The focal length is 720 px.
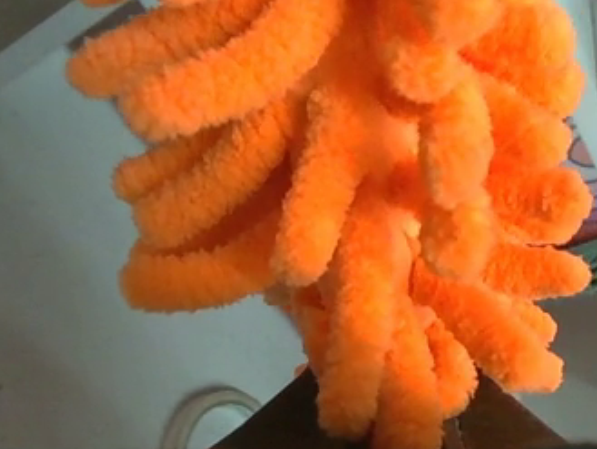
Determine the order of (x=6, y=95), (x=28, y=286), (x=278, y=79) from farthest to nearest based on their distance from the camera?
(x=6, y=95), (x=28, y=286), (x=278, y=79)

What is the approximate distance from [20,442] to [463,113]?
0.282m

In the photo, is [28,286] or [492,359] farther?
[28,286]

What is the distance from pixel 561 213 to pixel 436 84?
0.027m

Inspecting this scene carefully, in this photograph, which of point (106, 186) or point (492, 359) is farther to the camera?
point (106, 186)

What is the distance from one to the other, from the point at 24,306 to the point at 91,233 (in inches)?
2.23

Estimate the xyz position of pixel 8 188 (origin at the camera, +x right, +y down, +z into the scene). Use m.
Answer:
(-0.130, -0.016, 0.348)

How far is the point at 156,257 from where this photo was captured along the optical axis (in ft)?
0.324

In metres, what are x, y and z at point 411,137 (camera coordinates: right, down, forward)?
(0.014, -0.011, 0.087)

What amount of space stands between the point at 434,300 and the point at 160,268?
3.6 centimetres

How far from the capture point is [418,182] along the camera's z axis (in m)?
0.087

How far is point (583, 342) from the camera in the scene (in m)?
0.437

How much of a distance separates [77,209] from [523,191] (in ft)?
1.026

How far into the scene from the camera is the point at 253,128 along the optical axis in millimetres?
89

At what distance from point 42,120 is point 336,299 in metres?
0.325

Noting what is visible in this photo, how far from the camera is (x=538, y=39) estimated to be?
0.086 m

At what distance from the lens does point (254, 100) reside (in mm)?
85

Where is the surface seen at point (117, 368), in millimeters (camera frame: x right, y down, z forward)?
(-86, 69, 358)

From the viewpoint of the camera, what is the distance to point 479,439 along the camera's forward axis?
3.20 inches

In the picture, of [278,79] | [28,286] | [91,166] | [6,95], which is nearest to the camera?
[278,79]

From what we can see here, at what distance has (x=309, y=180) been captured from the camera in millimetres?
83

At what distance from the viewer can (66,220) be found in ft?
1.201

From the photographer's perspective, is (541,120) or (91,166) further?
(91,166)
